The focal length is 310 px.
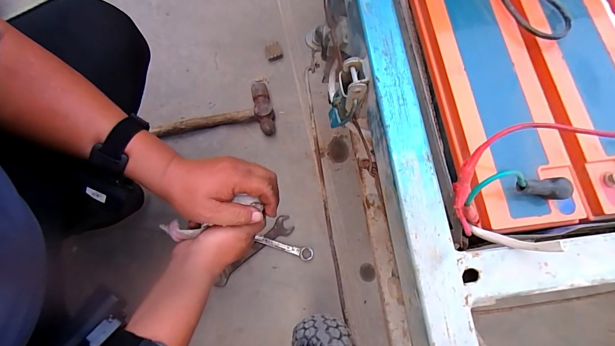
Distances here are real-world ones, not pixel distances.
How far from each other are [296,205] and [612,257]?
0.54 metres

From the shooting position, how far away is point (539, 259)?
0.20m

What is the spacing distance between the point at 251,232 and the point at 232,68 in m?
0.51

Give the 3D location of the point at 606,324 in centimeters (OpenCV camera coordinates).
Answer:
(60.1, 30.3, 62.6)

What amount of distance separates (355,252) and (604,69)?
496mm

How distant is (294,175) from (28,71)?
48.5 cm

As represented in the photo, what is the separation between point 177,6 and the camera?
82.5 centimetres

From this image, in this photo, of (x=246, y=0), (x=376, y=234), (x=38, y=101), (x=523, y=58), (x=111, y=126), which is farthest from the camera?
(x=246, y=0)

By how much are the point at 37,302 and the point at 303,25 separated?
765 mm

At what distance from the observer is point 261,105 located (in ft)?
2.34

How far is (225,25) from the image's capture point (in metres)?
0.82

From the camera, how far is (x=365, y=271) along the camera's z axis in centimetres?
65.1

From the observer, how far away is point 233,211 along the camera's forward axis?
0.35 metres

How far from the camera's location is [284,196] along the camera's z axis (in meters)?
0.70

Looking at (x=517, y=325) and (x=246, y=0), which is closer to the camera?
(x=517, y=325)

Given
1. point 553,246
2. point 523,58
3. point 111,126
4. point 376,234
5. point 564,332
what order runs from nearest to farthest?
point 553,246 → point 523,58 → point 111,126 → point 376,234 → point 564,332

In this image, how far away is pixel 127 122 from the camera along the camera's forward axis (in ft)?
1.15

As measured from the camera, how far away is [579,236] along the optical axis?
0.21m

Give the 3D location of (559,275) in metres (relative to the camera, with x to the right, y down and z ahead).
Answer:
(0.159, 0.064, 0.197)

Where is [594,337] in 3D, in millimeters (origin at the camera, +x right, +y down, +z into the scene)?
(570, 326, 621)

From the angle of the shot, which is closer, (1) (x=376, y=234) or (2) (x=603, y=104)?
(2) (x=603, y=104)

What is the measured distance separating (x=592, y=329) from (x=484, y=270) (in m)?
0.67

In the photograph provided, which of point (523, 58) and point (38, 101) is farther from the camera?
point (38, 101)
